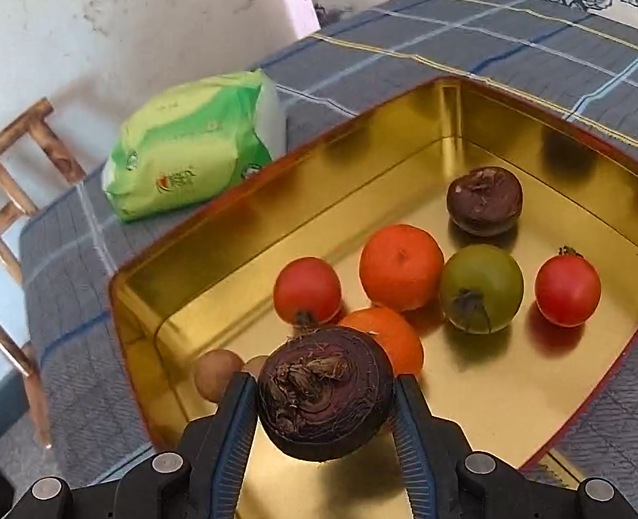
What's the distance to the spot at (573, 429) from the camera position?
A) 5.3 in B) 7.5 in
A
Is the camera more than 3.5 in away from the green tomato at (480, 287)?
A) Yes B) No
A
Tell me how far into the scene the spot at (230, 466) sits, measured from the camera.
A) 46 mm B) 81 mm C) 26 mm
B
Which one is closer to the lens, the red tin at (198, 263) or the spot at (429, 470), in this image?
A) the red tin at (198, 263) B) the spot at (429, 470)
B
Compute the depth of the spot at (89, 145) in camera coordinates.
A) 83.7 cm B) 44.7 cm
A
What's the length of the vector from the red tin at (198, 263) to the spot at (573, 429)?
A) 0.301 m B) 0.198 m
B
